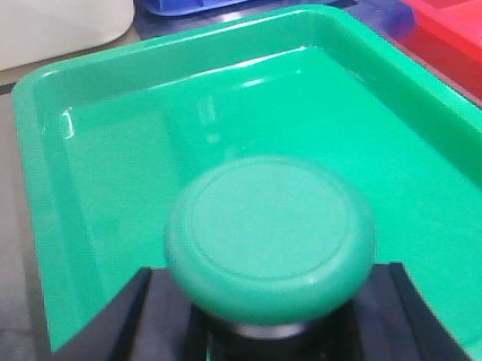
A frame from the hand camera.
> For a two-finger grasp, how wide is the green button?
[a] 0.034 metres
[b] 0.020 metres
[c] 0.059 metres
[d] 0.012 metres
[a] 0.034 metres
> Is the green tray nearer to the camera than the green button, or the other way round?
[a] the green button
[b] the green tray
[a] the green button
